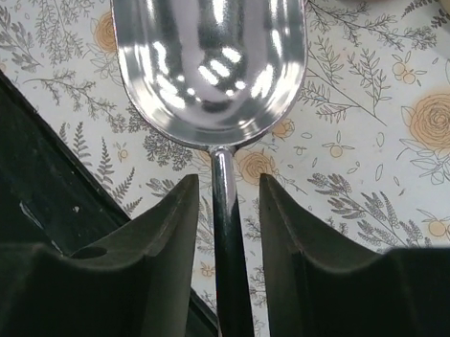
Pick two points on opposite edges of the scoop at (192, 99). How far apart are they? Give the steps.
Physical size ≈ 6.1 cm
Opposite edges: (134, 105), (299, 88)
Size in pixels = √((299 − 134)² + (105 − 88)²) = 166 px
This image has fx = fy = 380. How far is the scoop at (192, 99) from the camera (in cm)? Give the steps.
Depth = focal length × physical size ÷ size in pixels = 380 × 6.1 ÷ 166 = 14.0 cm
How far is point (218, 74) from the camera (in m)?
0.14
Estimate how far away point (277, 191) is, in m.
0.12
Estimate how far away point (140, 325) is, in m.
0.06
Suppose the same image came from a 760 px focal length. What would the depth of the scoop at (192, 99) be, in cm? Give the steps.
Depth = focal length × physical size ÷ size in pixels = 760 × 6.1 ÷ 166 = 27.9 cm
